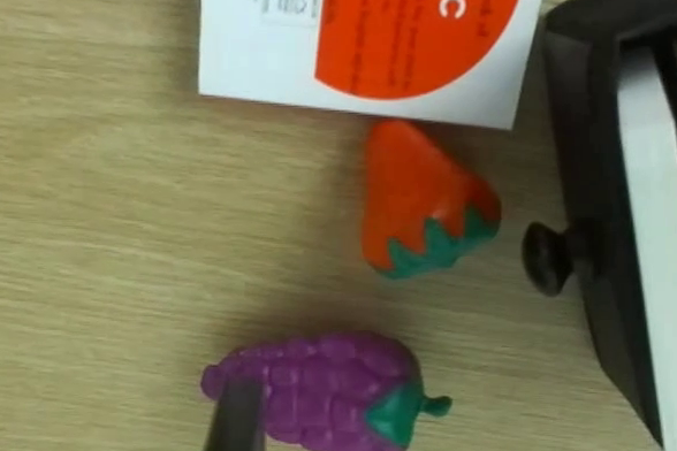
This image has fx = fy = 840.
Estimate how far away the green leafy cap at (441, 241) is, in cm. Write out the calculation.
Physical span ≈ 3.5 cm
Endpoints: (383, 274), (483, 218)
Span in pixels = √((483 - 383)² + (274 - 218)²) = 115 px
Depth = focal length × physical span / span in pixels = 840 × 3.5 / 115 = 25.6 cm
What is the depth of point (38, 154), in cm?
28.6
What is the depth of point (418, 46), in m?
0.257
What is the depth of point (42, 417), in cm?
32.8
